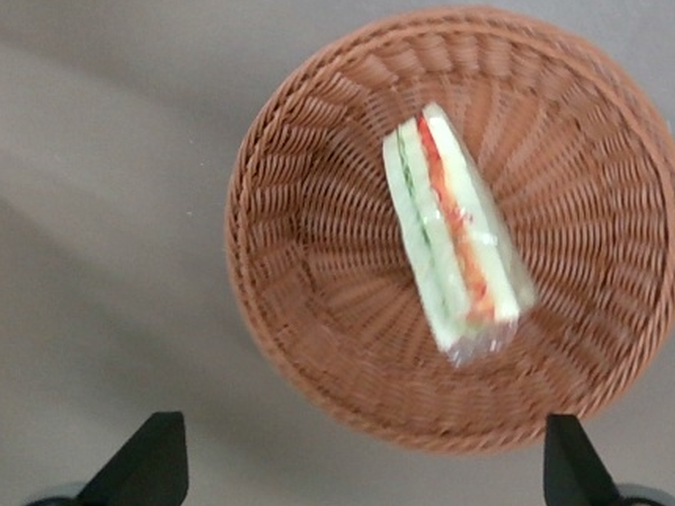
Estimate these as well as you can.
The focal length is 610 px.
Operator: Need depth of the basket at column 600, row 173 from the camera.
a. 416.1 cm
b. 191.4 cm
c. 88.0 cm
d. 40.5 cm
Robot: d
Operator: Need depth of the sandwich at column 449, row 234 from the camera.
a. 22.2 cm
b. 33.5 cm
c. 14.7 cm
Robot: b
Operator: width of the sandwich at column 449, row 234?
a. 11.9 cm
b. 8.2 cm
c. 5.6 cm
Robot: c
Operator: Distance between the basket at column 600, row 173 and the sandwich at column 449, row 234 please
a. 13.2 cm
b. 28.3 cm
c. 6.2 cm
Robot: a
